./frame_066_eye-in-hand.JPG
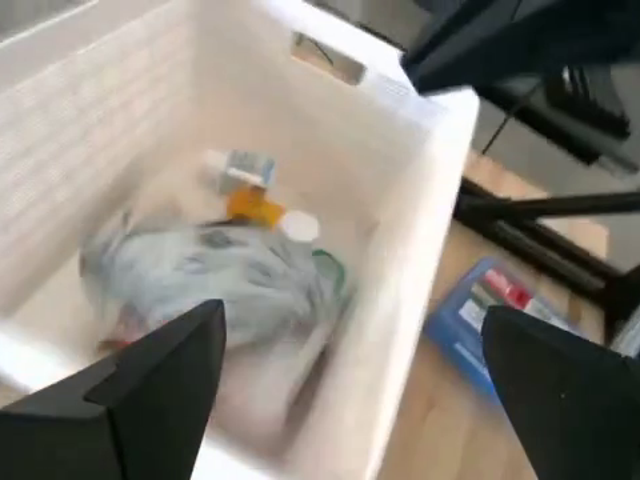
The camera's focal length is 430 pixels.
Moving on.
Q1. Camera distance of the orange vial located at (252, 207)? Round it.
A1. About 18 inches

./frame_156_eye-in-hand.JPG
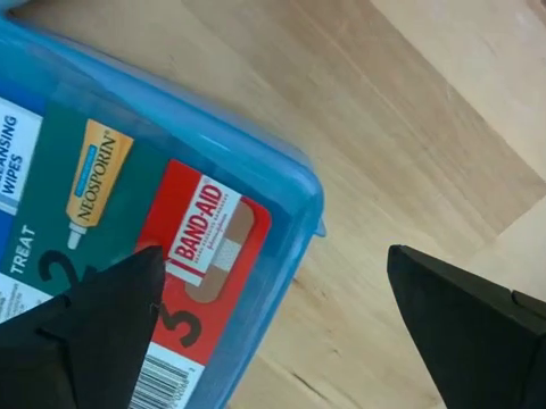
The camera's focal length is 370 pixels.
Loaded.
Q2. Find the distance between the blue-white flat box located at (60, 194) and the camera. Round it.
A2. About 4 inches

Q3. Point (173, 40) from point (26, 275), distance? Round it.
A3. About 4 inches

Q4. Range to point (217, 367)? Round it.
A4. About 5 inches

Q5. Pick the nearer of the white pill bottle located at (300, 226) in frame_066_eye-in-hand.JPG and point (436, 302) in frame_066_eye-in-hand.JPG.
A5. The white pill bottle located at (300, 226) in frame_066_eye-in-hand.JPG

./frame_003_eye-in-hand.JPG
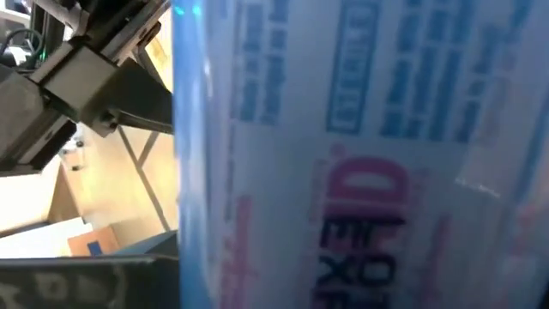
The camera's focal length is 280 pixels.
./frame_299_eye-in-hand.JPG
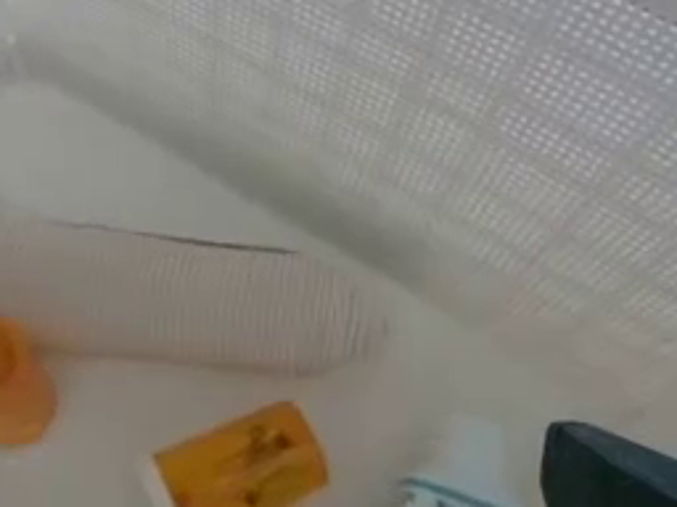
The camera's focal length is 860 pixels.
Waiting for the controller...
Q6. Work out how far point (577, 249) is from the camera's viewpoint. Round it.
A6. About 13 inches

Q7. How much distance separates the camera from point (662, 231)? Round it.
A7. About 12 inches

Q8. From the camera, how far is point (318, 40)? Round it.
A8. About 12 inches

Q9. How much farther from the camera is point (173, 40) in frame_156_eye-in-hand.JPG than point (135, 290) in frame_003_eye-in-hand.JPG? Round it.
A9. 4 inches

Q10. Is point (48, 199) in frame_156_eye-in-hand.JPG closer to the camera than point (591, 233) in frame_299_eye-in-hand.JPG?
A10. Yes

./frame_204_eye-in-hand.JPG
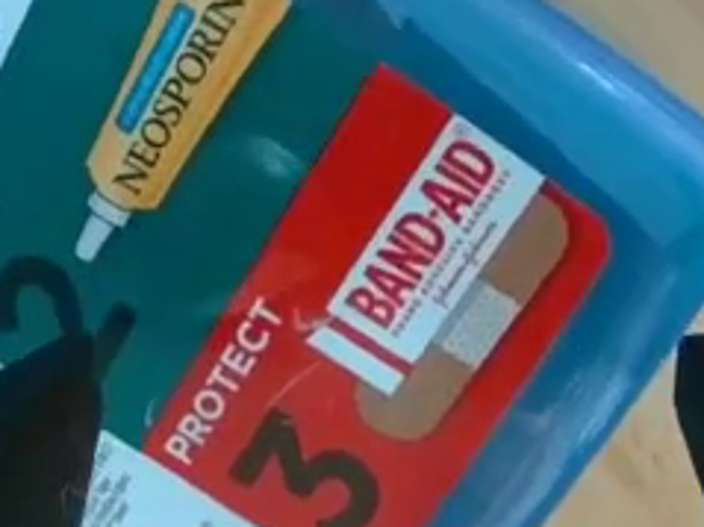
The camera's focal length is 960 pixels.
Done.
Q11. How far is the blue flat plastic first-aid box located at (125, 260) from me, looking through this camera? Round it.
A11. About 5 inches

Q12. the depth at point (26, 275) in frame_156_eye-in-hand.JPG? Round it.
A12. About 4 inches

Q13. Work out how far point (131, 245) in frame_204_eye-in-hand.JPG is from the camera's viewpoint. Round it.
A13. About 5 inches

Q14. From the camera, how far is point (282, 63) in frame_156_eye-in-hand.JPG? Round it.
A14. About 5 inches

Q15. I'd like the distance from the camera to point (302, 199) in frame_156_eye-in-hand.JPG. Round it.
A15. About 4 inches

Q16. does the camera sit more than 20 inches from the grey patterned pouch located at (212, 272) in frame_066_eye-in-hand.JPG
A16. No

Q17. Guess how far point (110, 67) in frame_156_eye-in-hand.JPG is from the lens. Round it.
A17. About 4 inches

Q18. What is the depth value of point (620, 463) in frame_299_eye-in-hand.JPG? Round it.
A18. About 4 inches

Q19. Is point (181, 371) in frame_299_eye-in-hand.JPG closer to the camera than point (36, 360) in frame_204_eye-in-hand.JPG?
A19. No

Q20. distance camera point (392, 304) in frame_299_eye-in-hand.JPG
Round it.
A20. About 16 inches

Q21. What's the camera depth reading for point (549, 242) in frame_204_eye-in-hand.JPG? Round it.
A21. About 4 inches

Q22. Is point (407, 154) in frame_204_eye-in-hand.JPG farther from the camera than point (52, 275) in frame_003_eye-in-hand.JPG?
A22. Yes

